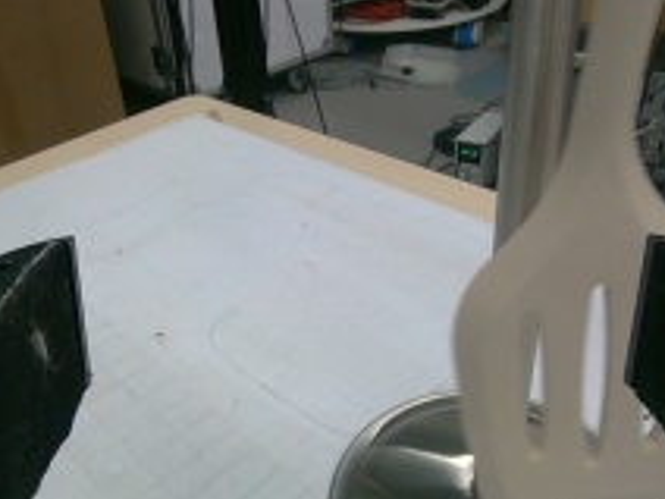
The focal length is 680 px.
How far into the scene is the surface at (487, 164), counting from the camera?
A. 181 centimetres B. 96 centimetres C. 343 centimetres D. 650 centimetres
A. 181 centimetres
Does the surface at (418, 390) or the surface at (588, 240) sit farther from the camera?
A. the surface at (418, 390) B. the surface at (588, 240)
A. the surface at (418, 390)
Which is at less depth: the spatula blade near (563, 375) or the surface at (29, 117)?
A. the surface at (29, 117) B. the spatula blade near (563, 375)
B. the spatula blade near (563, 375)
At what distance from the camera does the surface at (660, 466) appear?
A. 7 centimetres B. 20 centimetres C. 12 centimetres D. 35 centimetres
B. 20 centimetres
